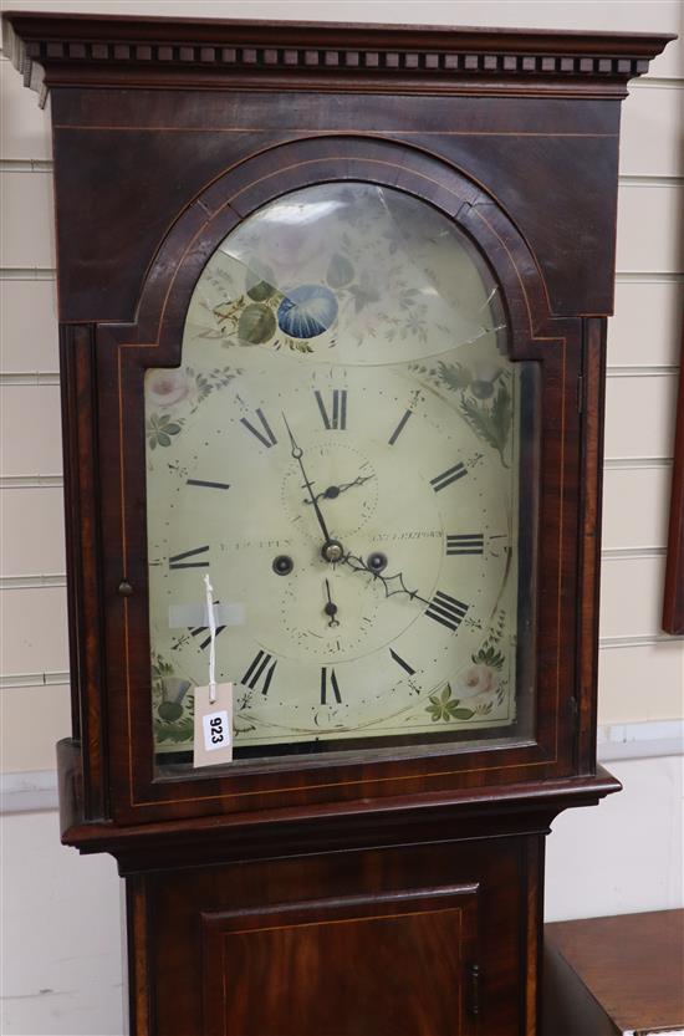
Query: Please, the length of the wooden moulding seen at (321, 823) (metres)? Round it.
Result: 0.5
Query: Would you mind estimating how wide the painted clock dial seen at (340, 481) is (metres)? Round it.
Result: 0.3
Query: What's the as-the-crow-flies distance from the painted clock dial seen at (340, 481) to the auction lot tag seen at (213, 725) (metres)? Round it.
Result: 0.2
